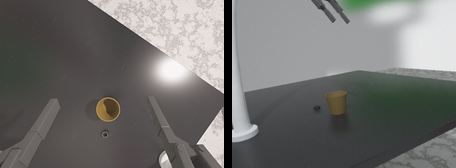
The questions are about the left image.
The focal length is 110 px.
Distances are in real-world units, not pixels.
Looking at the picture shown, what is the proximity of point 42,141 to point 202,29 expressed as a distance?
1716 millimetres

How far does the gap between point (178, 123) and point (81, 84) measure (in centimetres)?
44.5

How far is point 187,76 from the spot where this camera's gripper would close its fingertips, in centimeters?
47.3

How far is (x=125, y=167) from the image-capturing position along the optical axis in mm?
460

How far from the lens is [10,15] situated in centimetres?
47.9

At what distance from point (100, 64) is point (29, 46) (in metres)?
0.316

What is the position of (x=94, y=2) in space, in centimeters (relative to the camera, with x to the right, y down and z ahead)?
(-19.9, -92.1, 122.9)

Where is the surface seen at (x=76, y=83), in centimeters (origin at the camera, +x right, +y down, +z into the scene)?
(-15.5, -0.4, 47.0)

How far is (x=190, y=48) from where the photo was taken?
1202mm

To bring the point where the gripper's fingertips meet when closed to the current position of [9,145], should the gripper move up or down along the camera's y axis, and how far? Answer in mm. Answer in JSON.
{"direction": "down", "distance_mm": 244}

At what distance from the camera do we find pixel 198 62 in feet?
3.933

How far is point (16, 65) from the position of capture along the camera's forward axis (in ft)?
1.559

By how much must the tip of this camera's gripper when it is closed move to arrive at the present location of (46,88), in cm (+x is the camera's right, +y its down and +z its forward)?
(-27.1, -0.1, 34.2)

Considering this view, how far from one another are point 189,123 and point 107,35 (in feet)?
1.676

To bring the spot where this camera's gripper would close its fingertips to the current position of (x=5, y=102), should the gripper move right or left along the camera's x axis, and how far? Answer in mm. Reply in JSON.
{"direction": "left", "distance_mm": 453}

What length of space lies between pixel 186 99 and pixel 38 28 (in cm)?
70.7

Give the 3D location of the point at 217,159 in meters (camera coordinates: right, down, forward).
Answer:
(1.145, 0.812, 1.179)

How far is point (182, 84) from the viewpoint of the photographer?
46.2 centimetres

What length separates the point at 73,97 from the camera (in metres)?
0.469

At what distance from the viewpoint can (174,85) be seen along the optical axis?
1.517ft

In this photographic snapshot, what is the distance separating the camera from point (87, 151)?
0.464m

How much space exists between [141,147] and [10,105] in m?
0.590
